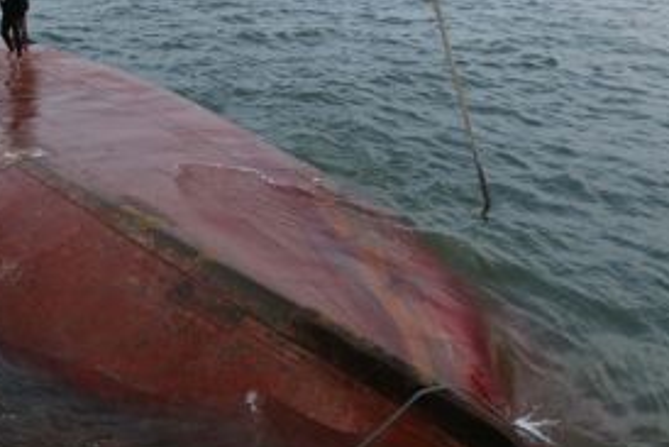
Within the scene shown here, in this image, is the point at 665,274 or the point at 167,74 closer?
the point at 665,274

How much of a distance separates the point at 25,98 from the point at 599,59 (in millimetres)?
16896

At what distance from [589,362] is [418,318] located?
2.29m

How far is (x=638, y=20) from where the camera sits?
31474 millimetres

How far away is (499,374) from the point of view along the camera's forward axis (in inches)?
339

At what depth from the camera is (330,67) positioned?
22.5 m

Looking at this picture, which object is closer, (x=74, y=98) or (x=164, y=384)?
(x=164, y=384)

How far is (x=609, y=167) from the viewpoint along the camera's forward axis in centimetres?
1619

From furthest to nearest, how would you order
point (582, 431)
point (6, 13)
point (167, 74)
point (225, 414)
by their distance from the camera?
point (167, 74) > point (6, 13) > point (582, 431) > point (225, 414)

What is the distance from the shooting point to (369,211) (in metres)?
12.2

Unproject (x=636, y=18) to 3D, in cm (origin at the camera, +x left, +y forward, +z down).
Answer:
(-1003, 3198, -706)

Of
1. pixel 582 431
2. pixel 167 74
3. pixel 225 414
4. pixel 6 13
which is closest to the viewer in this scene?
pixel 225 414

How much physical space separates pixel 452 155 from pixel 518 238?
12.3 ft

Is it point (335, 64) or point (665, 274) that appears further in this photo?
point (335, 64)

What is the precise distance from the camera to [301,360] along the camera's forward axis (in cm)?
698

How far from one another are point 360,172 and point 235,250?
6.87m

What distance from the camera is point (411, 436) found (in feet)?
21.6

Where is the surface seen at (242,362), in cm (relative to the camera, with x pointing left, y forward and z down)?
(76, 708, 114)

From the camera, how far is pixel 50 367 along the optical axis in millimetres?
7385

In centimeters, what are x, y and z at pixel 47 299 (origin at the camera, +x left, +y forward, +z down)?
(271, 786, 72)

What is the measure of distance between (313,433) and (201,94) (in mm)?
13382

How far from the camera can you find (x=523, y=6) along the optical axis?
34.4m

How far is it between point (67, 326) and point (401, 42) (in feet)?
66.4
